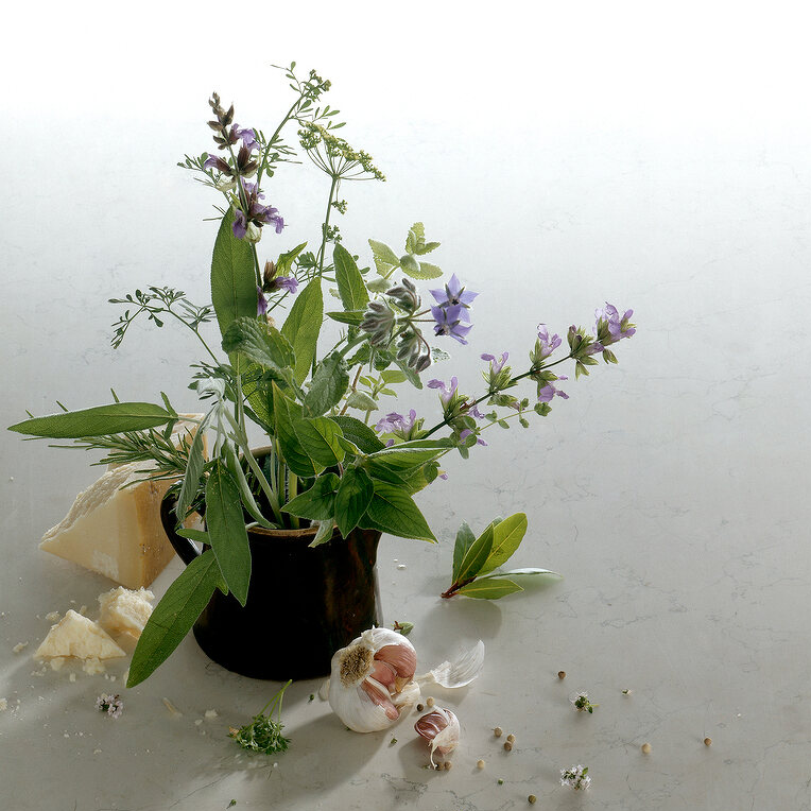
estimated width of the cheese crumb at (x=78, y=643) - 0.043 metres
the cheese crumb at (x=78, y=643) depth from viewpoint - 0.999 metres
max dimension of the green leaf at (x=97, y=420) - 0.079 metres
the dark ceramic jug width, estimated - 0.096 metres
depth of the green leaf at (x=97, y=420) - 0.872 metres
